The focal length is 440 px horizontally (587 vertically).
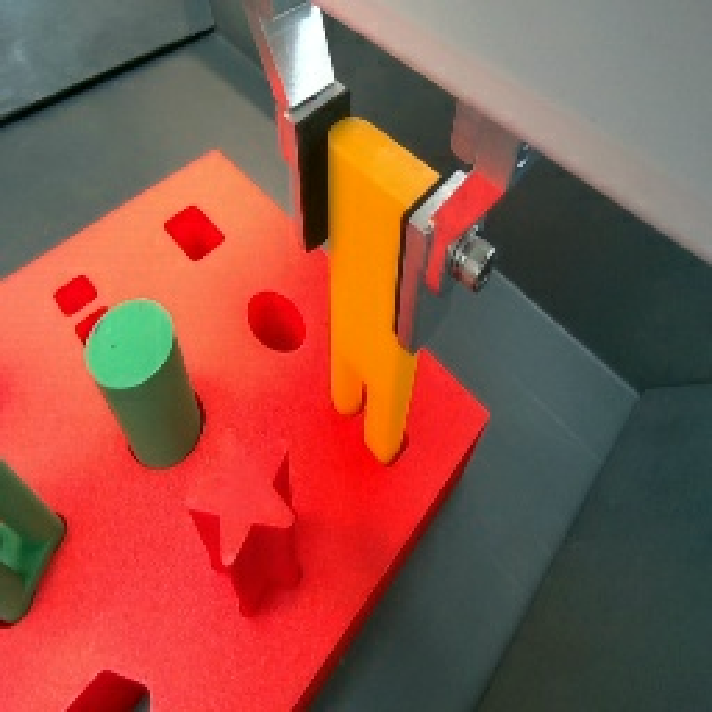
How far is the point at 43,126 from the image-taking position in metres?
0.388

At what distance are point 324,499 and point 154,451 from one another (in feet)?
0.246

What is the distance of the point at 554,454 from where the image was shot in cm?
27.1

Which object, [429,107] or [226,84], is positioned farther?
[226,84]

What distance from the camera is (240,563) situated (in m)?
0.138

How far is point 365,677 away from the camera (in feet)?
0.685

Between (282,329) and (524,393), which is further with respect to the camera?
(524,393)

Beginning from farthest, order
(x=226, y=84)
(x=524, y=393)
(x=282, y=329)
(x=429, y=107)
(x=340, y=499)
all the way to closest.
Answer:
(x=226, y=84) > (x=429, y=107) > (x=524, y=393) > (x=282, y=329) > (x=340, y=499)

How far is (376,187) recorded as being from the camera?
12.4 centimetres

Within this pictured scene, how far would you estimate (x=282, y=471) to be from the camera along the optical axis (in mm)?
152

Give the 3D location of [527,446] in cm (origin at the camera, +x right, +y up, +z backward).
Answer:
(11.3, -4.3, -27.2)

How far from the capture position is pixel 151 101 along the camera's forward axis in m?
0.418

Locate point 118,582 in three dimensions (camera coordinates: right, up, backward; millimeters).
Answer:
(-93, -69, -173)

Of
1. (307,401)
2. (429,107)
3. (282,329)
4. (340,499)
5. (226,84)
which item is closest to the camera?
(340,499)

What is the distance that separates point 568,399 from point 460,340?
3.04 inches

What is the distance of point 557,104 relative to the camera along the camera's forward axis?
6.6 cm

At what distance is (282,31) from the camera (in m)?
0.118

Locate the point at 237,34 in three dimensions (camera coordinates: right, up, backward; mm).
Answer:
(-117, 255, -456)

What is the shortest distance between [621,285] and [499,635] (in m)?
0.186

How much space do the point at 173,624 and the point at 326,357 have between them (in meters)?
0.115

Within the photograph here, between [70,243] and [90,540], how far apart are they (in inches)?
5.64

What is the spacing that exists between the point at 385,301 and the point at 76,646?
151mm

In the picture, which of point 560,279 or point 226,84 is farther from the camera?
point 226,84
